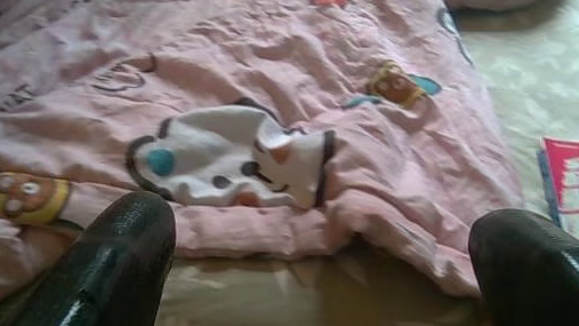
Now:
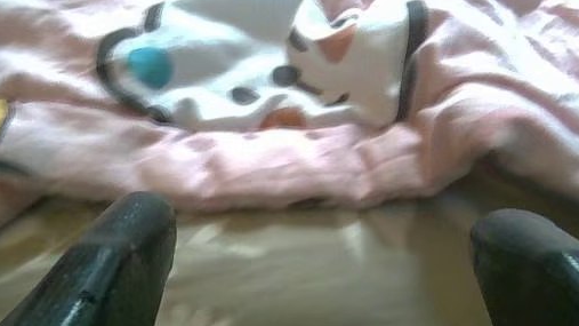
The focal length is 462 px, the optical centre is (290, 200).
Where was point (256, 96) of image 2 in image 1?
[229, 182]
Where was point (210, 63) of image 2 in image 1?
[200, 159]
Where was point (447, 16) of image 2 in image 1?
[346, 144]
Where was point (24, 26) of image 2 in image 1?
[80, 130]
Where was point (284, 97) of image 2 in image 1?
[247, 184]
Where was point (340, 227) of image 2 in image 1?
[274, 271]
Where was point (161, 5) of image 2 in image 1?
[171, 119]
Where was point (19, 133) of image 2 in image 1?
[78, 203]
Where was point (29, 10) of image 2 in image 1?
[84, 119]
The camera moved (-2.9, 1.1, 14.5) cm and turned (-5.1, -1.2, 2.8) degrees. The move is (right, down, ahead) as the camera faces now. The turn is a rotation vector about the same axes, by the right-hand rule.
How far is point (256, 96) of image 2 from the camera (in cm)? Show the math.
Match in image 1: (229, 182)
Lens distortion: small
With the camera's turn undone = (229, 182) rotated by (5.1, 1.2, -2.8) degrees = (237, 143)
Disparity in y = 143 - 96 = 47 px
Pixels from centre = 143 - 200 = -57 px
Depth = (focal length × move down - pixels from centre × move ahead) / disparity = (462 × 1.1 - (-57) × 14.5) / 47 = (508.2 - (-826.5)) / 47 = 1334.7 / 47 = 28.4 cm
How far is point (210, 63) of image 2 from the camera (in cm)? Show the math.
Match in image 1: (200, 159)
Lens distortion: small
With the camera's turn undone = (200, 159) rotated by (5.1, 1.2, -2.8) degrees = (206, 122)
Disparity in y = 122 - 63 = 59 px
Pixels from centre = 122 - 200 = -78 px
Depth = (focal length × move down - pixels from centre × move ahead) / disparity = (462 × 1.1 - (-78) × 14.5) / 59 = (508.2 - (-1131)) / 59 = 1639.2 / 59 = 27.8 cm
